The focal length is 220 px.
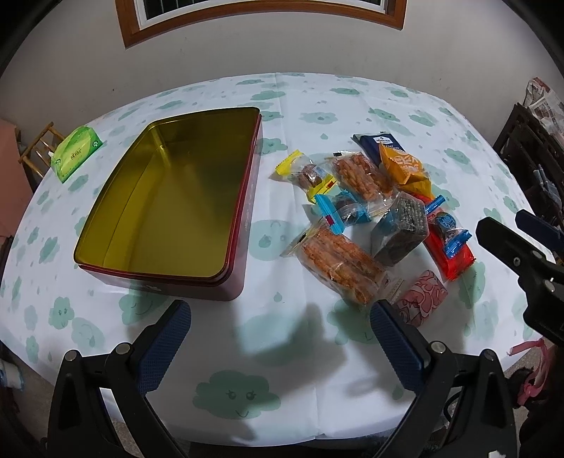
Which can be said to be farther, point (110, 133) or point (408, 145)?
point (110, 133)

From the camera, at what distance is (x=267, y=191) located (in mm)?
234

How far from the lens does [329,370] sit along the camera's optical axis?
0.14 meters

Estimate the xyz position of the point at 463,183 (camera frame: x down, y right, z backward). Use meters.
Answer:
(-0.092, 0.295, -0.252)

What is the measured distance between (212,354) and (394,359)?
13.7 centimetres

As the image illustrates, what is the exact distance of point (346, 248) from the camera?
179 millimetres

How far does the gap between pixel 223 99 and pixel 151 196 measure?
27.7 centimetres

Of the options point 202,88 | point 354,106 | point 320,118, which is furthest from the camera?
point 202,88

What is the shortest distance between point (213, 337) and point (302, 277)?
90 mm

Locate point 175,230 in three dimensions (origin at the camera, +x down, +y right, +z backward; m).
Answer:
(-0.010, -0.112, -0.211)

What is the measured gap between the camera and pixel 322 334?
15.8 cm

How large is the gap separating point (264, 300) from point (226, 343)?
4.8 centimetres

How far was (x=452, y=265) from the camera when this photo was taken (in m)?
0.17

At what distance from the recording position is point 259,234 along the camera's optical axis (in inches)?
8.14

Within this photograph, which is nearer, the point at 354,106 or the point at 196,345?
the point at 196,345

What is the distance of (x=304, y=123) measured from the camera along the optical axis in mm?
309

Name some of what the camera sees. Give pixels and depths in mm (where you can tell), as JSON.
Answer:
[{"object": "green tissue pack", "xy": [75, 153]}, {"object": "orange packet", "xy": [405, 165], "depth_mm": 202}, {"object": "red packet", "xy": [455, 267], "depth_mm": 170}, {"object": "dark grainy block", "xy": [402, 229], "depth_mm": 144}]

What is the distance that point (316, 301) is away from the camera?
173mm
